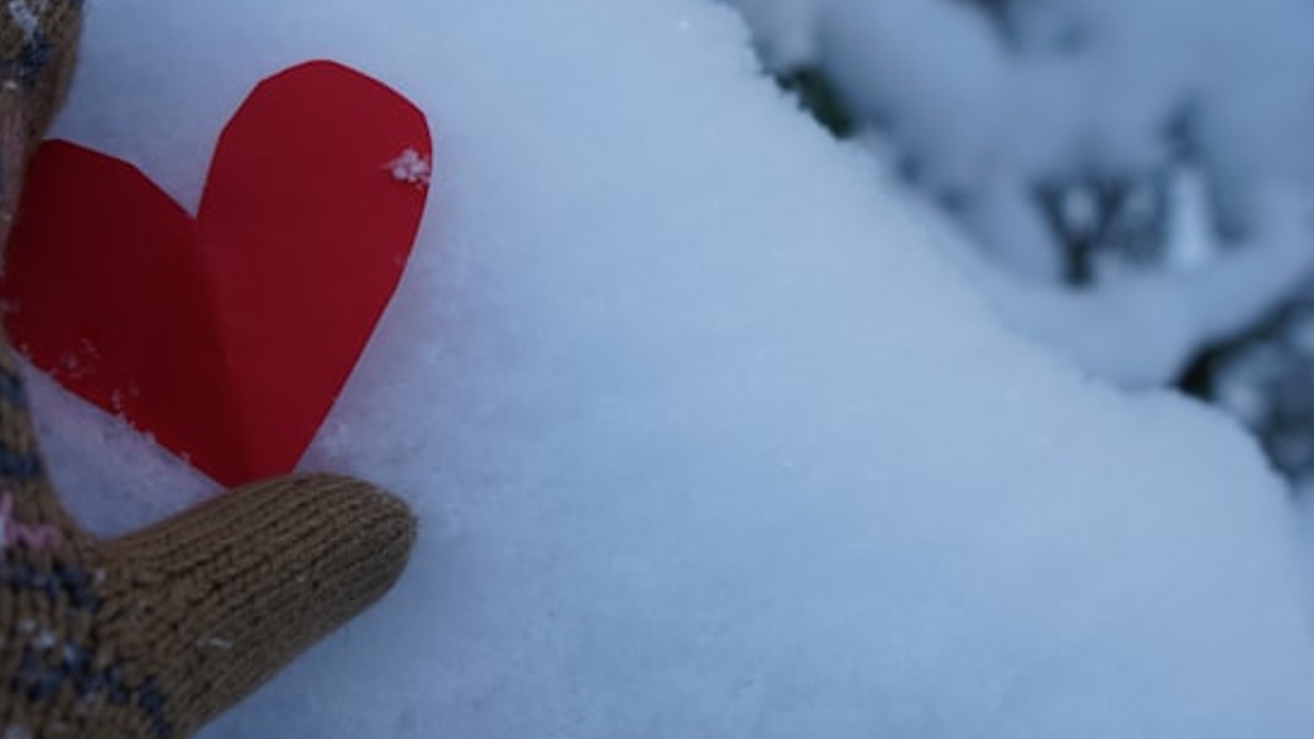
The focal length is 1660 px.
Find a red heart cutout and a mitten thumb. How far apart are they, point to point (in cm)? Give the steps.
Red heart cutout: pixel (224, 269), depth ≈ 30.5 cm
Mitten thumb: pixel (245, 586), depth ≈ 27.5 cm
Offset across the image ≈ 5.7 cm
Depth offset = 30.5 - 27.5 = 3.0 cm
Straight-line distance = √(offset across the image² + depth offset²) = √(5.7² + 3.0²) = 6.4 cm
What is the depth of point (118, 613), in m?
0.268
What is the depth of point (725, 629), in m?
0.321
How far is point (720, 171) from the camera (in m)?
0.335
